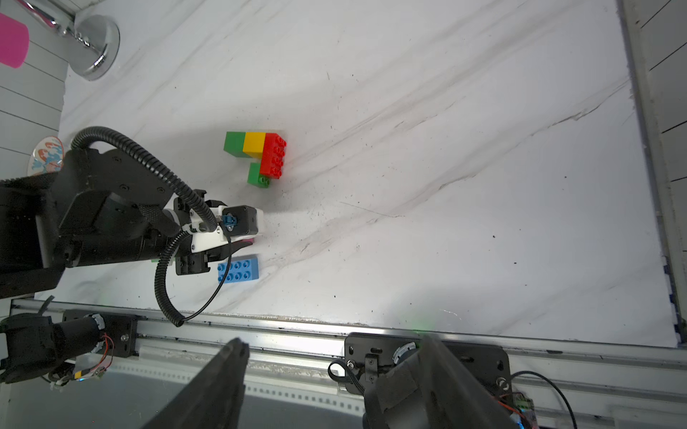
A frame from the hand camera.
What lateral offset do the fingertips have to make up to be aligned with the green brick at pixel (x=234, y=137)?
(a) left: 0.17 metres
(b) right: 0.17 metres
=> (a) left: 0.17 metres
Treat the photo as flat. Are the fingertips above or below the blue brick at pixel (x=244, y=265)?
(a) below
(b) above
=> (a) below
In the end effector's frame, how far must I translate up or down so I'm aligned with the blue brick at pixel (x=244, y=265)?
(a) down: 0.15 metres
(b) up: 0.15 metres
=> (a) down: 0.15 metres
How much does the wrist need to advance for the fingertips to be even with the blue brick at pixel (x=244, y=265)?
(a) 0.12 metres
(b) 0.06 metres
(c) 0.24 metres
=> (c) 0.24 metres
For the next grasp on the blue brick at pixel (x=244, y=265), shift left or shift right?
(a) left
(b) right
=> (a) left
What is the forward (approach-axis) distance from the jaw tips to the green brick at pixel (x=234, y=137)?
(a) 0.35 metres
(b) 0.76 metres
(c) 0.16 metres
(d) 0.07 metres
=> (a) 0.35 metres
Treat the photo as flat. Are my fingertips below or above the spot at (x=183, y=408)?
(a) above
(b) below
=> (a) above
